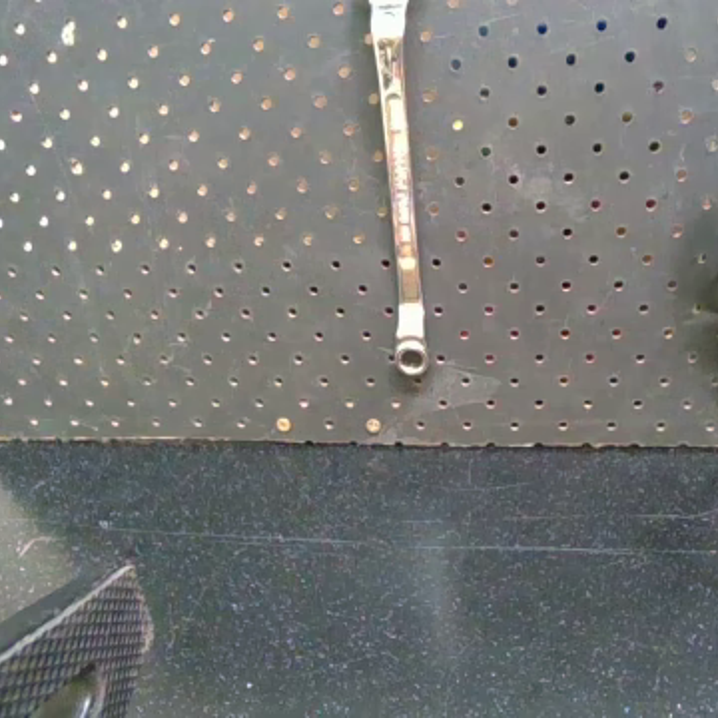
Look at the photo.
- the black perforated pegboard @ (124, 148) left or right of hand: Left
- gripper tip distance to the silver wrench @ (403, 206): 24.3 centimetres
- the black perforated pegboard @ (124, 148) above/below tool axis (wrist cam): Up 2.5 centimetres
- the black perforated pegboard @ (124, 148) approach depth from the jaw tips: 25.5 centimetres
